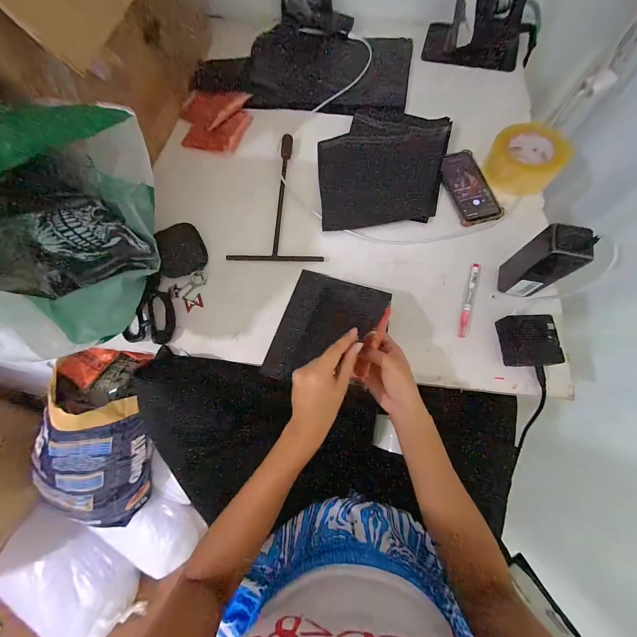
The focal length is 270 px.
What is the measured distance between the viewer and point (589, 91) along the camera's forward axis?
2.023ft

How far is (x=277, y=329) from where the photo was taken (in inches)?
18.23

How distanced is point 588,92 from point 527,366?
0.677m

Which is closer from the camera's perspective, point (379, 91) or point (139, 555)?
point (379, 91)

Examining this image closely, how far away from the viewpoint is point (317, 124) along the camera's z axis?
0.605 meters

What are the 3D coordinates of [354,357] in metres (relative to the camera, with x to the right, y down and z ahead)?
(0.043, 0.047, 0.328)

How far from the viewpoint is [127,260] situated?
0.432 meters

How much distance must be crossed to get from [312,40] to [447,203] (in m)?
0.576

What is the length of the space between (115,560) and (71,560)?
134mm

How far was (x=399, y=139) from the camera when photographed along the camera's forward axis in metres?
0.582

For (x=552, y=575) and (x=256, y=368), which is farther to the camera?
(x=552, y=575)

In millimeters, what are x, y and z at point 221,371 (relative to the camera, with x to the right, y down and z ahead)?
(-158, 87, 446)

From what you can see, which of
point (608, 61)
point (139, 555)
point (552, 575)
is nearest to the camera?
point (552, 575)

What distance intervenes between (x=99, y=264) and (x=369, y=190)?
1.569 ft

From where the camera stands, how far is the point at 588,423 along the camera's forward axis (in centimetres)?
66.2

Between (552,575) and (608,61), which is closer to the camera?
(552,575)

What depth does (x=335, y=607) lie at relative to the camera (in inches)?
11.13

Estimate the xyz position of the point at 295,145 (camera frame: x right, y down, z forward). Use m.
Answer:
(-0.050, -0.378, 0.597)

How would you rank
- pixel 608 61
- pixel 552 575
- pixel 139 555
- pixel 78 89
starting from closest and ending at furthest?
pixel 78 89 → pixel 552 575 → pixel 608 61 → pixel 139 555

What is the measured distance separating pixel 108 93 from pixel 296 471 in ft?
2.032

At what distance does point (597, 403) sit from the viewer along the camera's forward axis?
0.623m

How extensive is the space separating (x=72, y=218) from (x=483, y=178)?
0.721 m

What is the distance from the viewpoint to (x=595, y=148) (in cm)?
62.3
